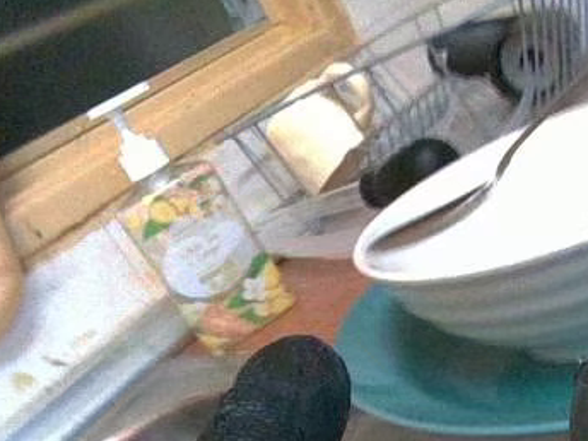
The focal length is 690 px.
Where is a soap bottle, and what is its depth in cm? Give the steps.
Location: (180, 216)
Edges: (109, 109), (255, 328)
Size in the image = √((255 − 109)² + (328 − 109)²) = 263 px
Real size ≈ 17.6 cm
Depth = focal length × real size ÷ size in the image = 690 × 17.6 ÷ 263 = 46.2 cm
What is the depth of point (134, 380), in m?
0.512
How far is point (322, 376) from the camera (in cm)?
9.2
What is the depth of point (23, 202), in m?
0.523
